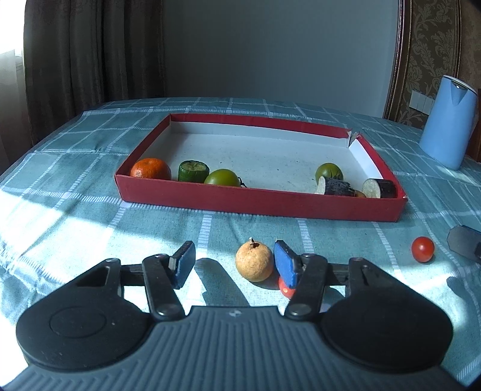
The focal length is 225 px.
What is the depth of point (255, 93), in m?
1.105
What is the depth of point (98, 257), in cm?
15.6
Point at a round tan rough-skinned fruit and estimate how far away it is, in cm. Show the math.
Location: (254, 262)
Endpoints: (241, 275), (268, 247)
Apparent size = √((268 − 241)² + (275 − 247)²) = 39 px
Actual size ≈ 2.7 cm
Distance = focal length × actual size / apparent size = 225 × 2.7 / 39 = 15.6 cm
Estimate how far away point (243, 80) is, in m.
1.080
